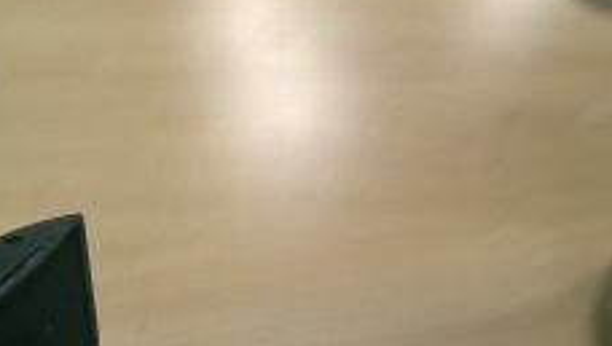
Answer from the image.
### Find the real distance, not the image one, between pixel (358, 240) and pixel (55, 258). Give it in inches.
~7.4 inches

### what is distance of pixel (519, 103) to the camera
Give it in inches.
~13.6 inches

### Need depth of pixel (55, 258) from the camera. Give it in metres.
~0.074 metres

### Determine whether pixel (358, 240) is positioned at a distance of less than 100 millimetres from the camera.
no

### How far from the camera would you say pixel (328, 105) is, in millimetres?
~321 millimetres

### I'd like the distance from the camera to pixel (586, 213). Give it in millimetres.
~283 millimetres

